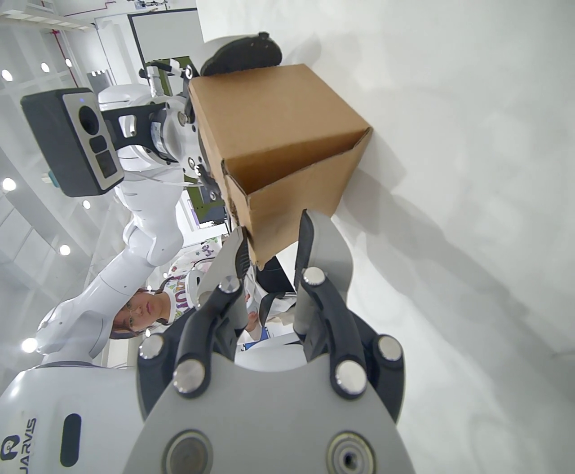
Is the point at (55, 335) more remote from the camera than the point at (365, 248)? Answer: Yes
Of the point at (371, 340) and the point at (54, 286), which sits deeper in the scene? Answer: The more distant is the point at (54, 286).
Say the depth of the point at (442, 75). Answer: 7.1 cm.
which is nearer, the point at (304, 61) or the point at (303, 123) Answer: That would be the point at (303, 123).
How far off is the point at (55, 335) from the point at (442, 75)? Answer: Roughly 69.6 cm in a straight line.
